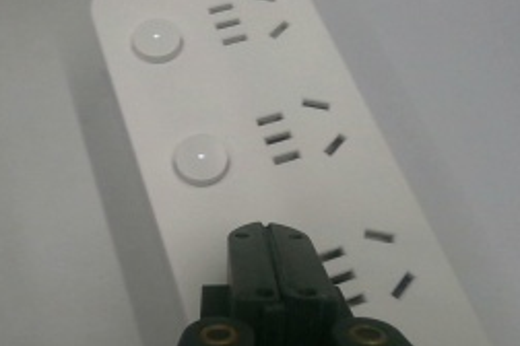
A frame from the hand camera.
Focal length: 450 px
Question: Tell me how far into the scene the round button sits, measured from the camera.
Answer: 12.1 centimetres

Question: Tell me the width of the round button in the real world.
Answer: 1.5 centimetres

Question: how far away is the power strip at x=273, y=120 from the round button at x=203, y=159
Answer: 2.4 centimetres

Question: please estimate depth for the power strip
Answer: 12.7 centimetres

